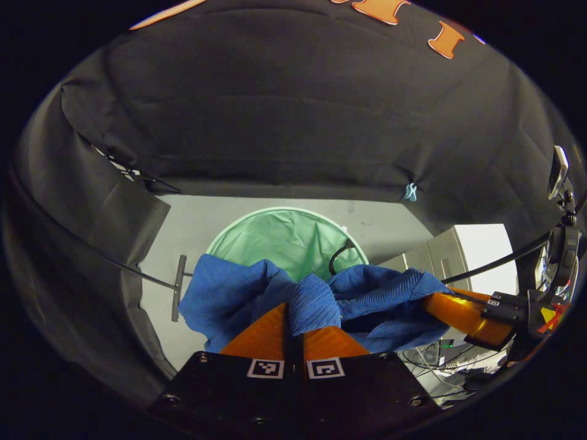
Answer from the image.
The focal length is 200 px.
the black booth wall at pixel (x=283, y=120) distance to camera (centimetres) = 61
Euclidean distance the black booth wall at pixel (x=283, y=120) to the spot at pixel (x=137, y=205) (centimetres) = 76
est. distance the spot at pixel (x=302, y=136) to the spot at pixel (x=299, y=327) (centimetres) = 71
closer: the spot at pixel (x=385, y=192) or the spot at pixel (x=274, y=123) = spot at pixel (x=274, y=123)
farther from camera (the spot at pixel (x=316, y=187) vs the spot at pixel (x=137, y=205)) = spot at pixel (x=316, y=187)
distance to the spot at pixel (x=334, y=210) minus distance to the spot at pixel (x=302, y=136) (centimetres) = 38
the spot at pixel (x=299, y=327) camera range (centimetres) = 11
